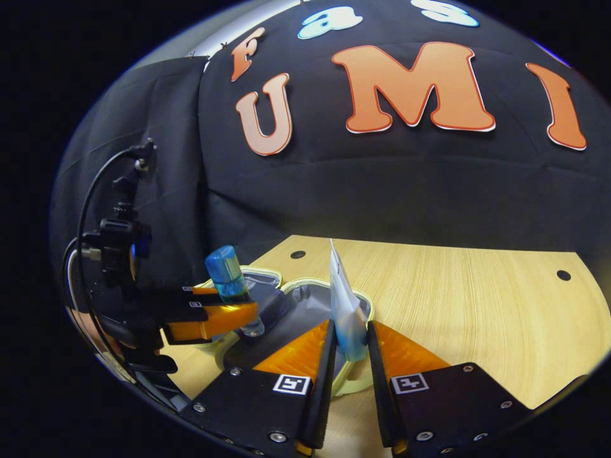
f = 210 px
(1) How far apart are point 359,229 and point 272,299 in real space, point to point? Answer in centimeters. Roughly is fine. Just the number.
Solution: 37
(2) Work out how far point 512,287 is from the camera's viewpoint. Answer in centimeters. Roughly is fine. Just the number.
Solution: 27
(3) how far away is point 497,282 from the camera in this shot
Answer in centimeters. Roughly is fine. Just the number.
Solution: 30
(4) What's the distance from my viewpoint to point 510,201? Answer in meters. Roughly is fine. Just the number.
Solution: 0.30
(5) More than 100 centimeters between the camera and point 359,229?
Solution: Nope
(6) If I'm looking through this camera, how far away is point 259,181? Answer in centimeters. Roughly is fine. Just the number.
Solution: 72
